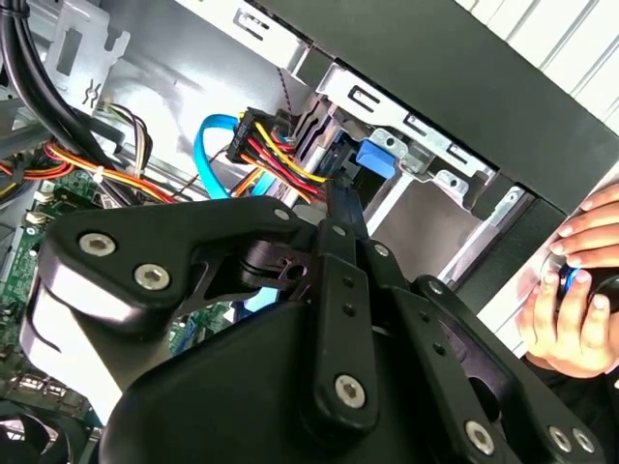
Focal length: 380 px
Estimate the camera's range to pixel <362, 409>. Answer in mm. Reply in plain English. The distance between the lens and pixel <362, 409> is 62 millimeters.
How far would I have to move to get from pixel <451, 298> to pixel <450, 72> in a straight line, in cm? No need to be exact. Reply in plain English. The distance of pixel <451, 298> from pixel <450, 72> is about 8 centimeters.
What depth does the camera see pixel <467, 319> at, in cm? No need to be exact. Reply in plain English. The camera is separated from pixel <467, 319> by 11 centimeters.
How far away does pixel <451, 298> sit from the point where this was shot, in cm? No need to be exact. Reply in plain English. The camera sees pixel <451, 298> at a depth of 12 centimeters.
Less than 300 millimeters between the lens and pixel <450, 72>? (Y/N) Y
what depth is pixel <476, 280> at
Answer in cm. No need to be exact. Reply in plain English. From the lens, pixel <476, 280> is about 17 centimeters away.
